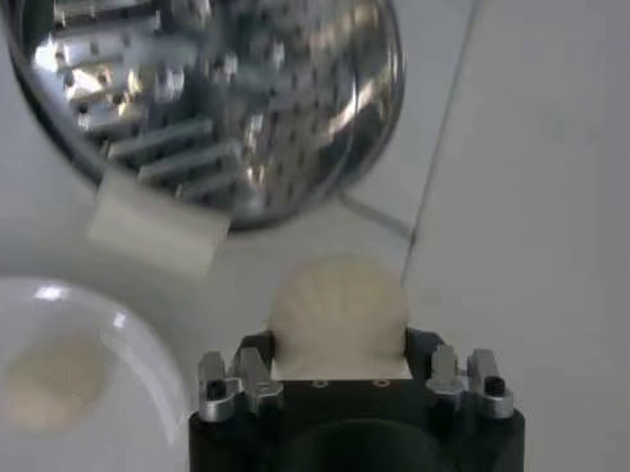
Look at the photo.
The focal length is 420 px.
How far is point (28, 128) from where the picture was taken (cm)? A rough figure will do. roughly 44cm
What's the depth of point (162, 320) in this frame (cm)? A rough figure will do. roughly 47cm
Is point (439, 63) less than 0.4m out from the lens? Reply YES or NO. NO
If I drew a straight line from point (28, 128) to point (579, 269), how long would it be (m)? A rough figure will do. roughly 0.84m
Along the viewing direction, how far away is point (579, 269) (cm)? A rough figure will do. roughly 74cm
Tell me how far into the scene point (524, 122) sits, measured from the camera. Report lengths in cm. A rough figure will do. roughly 67cm
